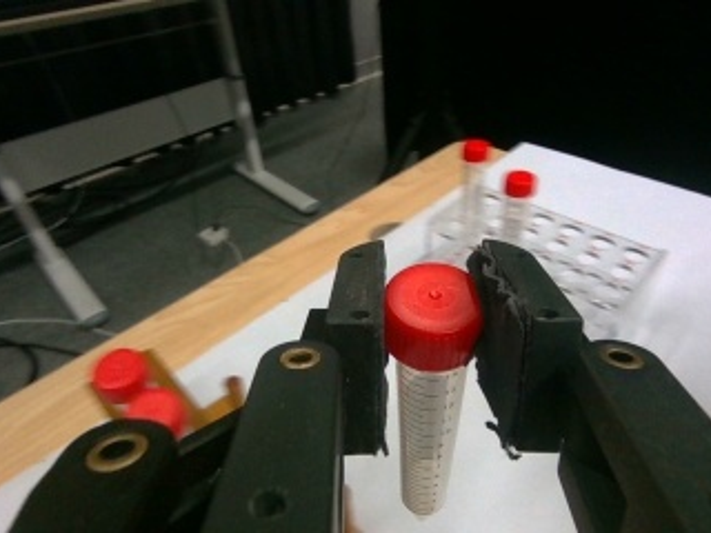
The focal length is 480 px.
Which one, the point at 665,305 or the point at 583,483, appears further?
the point at 665,305

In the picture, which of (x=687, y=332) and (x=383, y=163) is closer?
(x=687, y=332)

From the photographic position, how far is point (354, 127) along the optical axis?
223.3 centimetres

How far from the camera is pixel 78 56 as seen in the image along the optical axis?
1690 millimetres

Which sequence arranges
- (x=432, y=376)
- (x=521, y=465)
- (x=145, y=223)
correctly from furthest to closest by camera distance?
(x=145, y=223) > (x=521, y=465) > (x=432, y=376)

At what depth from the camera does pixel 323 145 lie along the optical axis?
211.4cm

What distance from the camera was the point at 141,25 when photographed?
177.6 cm

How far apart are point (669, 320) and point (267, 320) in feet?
1.062

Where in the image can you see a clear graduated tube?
[427, 434]

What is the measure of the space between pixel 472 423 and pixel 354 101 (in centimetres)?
239.9

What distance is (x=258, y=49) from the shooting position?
217.7 cm

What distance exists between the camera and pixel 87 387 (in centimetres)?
39.3

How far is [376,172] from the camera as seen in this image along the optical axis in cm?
187.9

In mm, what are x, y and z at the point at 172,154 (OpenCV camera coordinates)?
(-793, -488, 2148)

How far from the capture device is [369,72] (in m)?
2.741

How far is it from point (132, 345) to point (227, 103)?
1476mm

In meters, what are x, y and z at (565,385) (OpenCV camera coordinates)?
(0.032, 0.018, 0.072)

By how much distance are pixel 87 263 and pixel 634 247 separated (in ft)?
5.296
